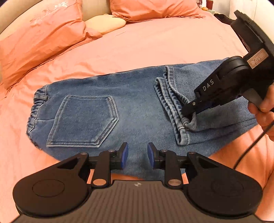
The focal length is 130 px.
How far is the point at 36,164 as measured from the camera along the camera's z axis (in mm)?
222

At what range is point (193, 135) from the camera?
20.6cm

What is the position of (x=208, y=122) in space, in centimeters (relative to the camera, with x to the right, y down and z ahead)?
(13.6, 1.6, 20.8)

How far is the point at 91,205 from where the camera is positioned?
4.3 centimetres

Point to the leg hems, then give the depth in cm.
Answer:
(173, 105), 23.6 cm

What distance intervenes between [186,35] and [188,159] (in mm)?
547

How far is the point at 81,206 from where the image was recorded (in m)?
0.040

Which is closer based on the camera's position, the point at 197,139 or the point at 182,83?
the point at 197,139

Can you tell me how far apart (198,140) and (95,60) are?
1.336ft

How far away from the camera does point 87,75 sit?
0.361m

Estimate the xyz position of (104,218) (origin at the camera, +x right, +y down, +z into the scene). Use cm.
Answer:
(-1.3, 4.2, 3.6)

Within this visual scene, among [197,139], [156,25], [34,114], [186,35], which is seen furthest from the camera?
[156,25]

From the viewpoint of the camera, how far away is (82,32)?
0.485 m

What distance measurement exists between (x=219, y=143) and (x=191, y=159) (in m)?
0.164

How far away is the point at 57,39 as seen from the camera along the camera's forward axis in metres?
0.443

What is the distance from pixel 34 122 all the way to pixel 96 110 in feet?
0.551

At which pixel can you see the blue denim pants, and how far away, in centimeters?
(130, 106), 25.7 centimeters

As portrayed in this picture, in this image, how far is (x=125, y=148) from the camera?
0.119 meters

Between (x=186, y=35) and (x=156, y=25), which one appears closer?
(x=186, y=35)
